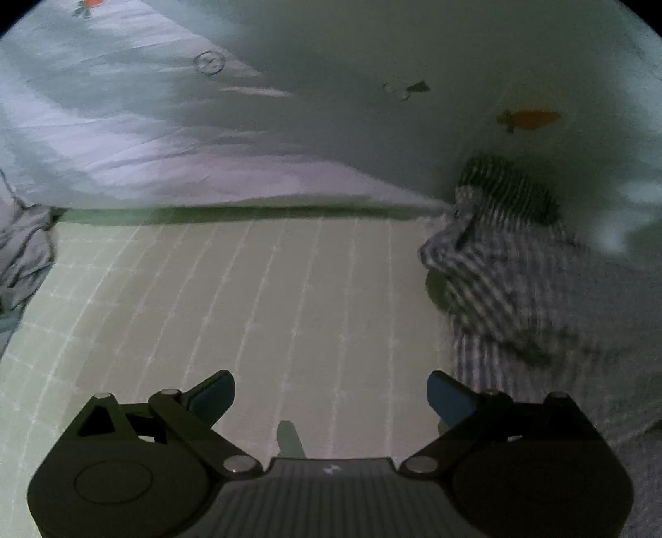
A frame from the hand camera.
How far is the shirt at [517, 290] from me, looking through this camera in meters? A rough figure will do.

approximately 0.21 m

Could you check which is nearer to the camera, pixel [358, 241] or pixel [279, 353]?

pixel [279, 353]

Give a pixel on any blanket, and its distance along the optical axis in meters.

[290, 124], 0.28 m

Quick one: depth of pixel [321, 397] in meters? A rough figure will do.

approximately 0.21 m

